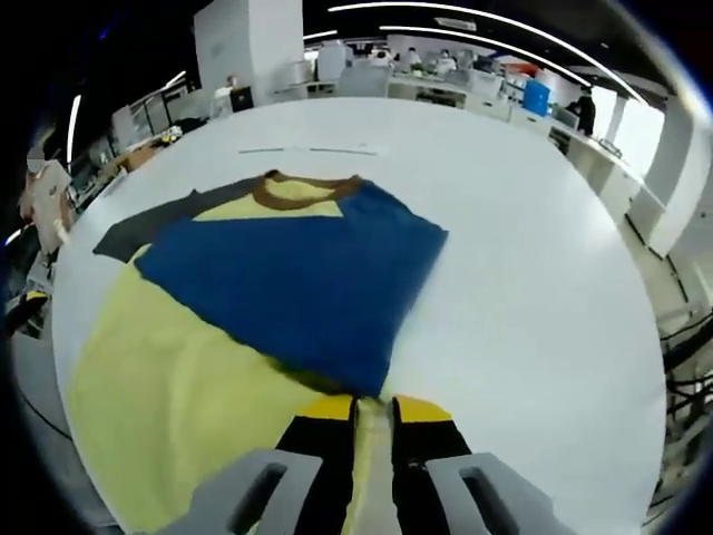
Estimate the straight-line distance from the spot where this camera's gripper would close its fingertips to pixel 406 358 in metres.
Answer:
0.02

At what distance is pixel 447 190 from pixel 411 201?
5.5 cm

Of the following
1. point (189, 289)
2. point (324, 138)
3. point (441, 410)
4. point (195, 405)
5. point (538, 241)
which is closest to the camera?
point (441, 410)

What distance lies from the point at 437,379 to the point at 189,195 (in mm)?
404

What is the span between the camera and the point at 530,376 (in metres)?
0.12

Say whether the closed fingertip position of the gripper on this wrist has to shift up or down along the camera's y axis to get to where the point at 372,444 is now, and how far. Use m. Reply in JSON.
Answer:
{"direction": "down", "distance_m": 0.024}

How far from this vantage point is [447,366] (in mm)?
129

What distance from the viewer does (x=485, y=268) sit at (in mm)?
174

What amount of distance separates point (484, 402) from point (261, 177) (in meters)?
0.34

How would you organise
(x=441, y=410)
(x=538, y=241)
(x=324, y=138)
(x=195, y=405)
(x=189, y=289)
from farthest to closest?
(x=324, y=138) → (x=538, y=241) → (x=189, y=289) → (x=195, y=405) → (x=441, y=410)

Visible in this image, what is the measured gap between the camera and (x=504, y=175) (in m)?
0.28

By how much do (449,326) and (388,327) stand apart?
41 millimetres

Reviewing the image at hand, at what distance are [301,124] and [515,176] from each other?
0.48 metres

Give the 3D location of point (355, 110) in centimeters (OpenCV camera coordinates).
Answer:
(-3.7, -49.0, 52.2)

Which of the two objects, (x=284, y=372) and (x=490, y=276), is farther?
(x=490, y=276)

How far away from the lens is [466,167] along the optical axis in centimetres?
28.8

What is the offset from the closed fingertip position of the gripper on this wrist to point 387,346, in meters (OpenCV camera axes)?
(-0.001, -0.023, 0.001)

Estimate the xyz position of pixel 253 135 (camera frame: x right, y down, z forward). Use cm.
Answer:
(-28.5, -37.4, 44.2)

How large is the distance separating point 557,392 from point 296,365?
171mm

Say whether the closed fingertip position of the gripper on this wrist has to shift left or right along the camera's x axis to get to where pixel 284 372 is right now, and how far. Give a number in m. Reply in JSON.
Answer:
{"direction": "left", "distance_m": 0.061}

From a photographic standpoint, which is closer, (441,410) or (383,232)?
(441,410)

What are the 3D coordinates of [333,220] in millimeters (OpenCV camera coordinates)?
(-31, -59, 201)

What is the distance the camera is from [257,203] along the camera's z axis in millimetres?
229

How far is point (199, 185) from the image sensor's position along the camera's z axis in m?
0.29

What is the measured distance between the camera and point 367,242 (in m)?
0.18

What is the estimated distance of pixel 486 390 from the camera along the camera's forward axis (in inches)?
4.65

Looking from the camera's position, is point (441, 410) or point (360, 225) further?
point (360, 225)
